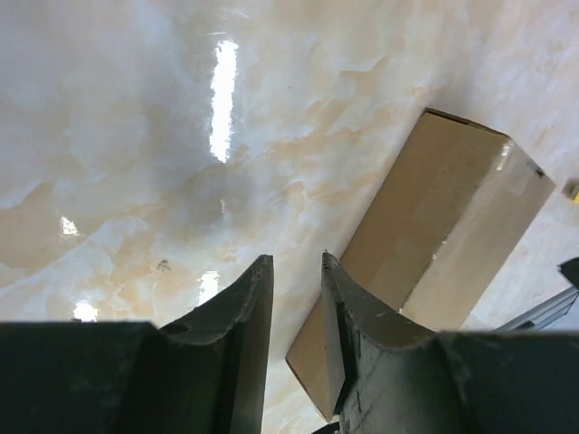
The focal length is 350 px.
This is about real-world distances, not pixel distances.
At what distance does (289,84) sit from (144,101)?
58 mm

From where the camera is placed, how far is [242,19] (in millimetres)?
123

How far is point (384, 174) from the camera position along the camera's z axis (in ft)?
0.672

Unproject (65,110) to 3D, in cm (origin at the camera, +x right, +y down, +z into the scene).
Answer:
(-7.1, -3.3, 10.8)

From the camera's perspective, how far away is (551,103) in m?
0.275

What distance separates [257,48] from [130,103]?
50 millimetres

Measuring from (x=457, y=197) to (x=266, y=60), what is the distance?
110 millimetres

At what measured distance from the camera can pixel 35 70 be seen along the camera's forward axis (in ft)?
0.326

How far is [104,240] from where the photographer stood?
13.4cm

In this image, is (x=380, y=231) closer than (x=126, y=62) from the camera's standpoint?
No

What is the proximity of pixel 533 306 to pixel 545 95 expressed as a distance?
419 millimetres

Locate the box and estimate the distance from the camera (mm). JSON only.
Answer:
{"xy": [444, 231], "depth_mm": 172}

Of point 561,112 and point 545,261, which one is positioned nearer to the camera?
point 561,112

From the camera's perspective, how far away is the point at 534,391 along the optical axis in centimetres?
3.0

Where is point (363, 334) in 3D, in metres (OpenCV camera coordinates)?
(0.013, 0.023, 0.068)

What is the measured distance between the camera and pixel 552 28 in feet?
0.747

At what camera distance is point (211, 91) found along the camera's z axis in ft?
0.424

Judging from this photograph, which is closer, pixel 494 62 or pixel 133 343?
pixel 133 343
